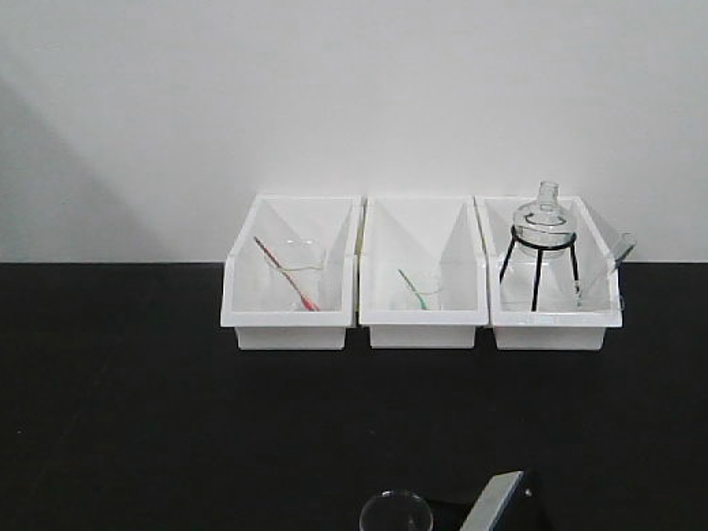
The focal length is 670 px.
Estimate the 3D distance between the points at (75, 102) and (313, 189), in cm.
34.8
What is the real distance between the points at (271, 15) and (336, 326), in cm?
41.1
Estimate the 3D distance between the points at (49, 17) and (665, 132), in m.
0.849
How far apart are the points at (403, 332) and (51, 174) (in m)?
0.566
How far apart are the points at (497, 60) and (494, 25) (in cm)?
4.7
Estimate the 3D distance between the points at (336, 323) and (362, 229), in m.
0.160
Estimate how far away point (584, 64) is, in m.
0.906
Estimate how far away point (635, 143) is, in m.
0.949
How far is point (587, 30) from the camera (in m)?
0.887
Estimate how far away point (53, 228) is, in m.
1.008
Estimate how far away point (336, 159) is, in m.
0.960
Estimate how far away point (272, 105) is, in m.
0.920
